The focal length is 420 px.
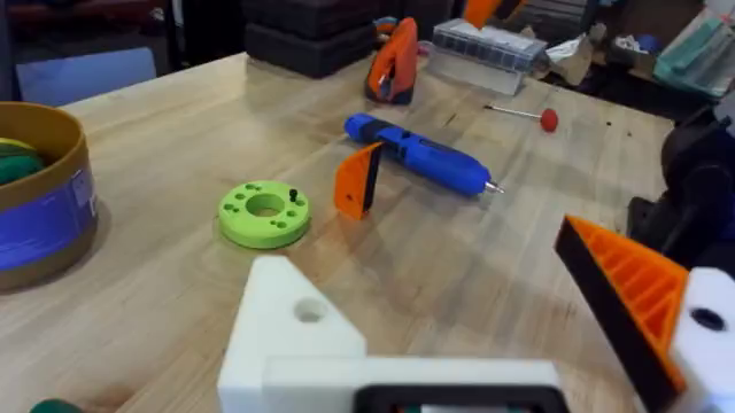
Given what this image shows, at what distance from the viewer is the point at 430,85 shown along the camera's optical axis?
0.79m

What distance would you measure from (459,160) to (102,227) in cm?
37.9

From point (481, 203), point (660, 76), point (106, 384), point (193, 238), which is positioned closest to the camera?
point (106, 384)

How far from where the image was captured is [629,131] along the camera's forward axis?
2.464ft

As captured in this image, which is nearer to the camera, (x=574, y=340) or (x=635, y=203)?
(x=574, y=340)

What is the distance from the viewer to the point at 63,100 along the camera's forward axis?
1.29m

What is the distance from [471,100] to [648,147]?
0.996 feet

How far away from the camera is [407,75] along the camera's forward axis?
0.67m

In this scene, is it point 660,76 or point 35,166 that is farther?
point 660,76

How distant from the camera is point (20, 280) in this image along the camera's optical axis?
0.32m

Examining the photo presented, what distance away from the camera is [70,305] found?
12.58 inches

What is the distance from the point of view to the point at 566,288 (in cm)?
40.9

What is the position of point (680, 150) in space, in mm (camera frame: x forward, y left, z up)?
(365, -276, 52)

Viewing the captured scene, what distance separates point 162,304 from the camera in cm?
33.1

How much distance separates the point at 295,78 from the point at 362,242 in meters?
0.42

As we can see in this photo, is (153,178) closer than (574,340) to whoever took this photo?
No

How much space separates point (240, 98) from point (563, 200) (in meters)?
0.49

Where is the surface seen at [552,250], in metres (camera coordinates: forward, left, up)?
(0.451, -0.204, -0.043)

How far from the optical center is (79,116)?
53.8 cm

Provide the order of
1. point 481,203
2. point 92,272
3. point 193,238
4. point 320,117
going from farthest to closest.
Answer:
point 320,117 → point 481,203 → point 193,238 → point 92,272

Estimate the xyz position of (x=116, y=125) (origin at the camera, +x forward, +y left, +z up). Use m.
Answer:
(0.532, 0.316, 0.108)

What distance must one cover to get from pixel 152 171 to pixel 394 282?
298 millimetres

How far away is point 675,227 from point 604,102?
1.791 ft
